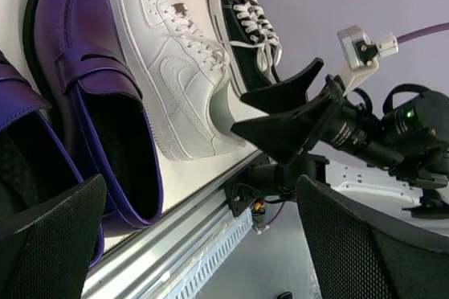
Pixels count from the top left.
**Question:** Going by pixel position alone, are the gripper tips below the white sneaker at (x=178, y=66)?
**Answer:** Yes.

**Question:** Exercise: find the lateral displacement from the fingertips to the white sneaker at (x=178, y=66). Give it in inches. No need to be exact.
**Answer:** 1 inch left, roughly.

